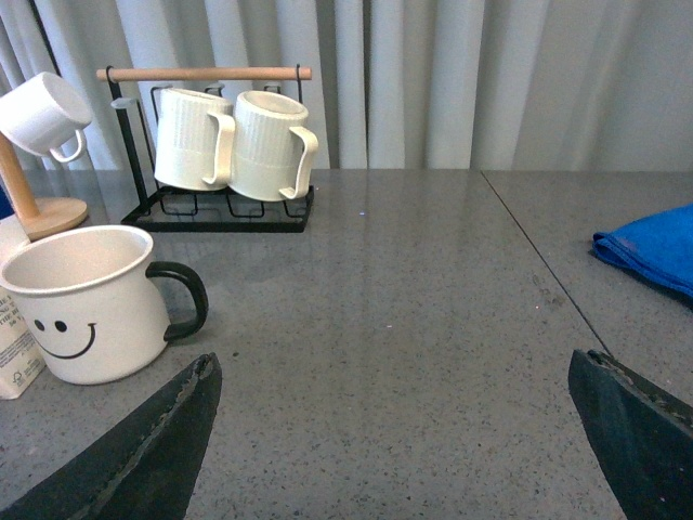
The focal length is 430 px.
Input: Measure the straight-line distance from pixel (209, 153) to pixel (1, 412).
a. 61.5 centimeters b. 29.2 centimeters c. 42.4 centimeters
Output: b.
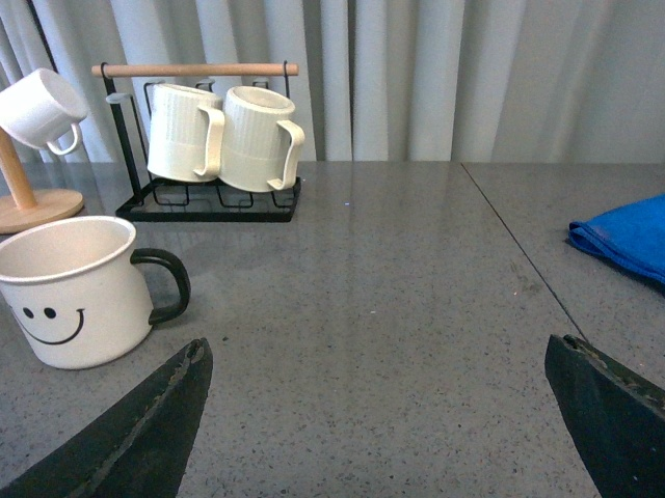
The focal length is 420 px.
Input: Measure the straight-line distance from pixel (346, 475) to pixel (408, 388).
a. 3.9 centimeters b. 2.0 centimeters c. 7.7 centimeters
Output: c.
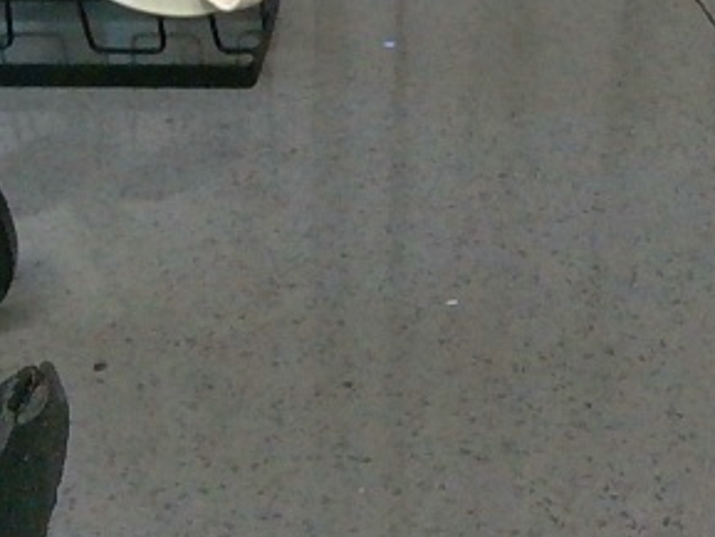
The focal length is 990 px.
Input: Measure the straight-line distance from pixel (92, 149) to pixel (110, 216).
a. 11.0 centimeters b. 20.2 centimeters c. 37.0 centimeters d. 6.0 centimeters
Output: d.
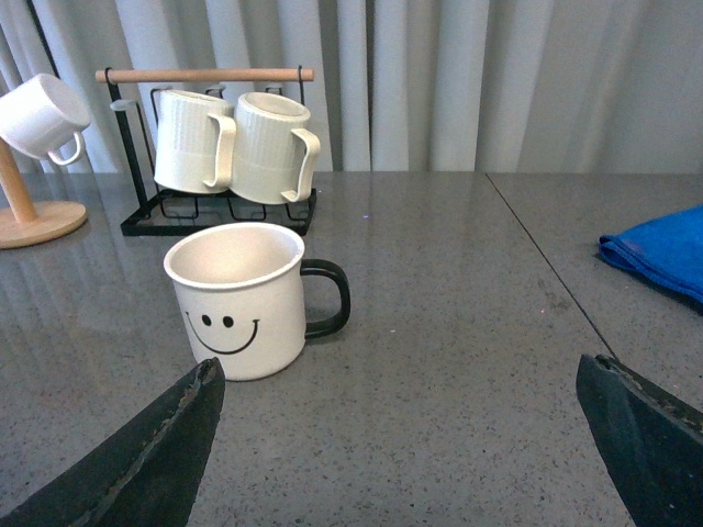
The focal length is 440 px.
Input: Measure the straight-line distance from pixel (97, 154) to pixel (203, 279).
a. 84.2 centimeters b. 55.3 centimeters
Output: b.
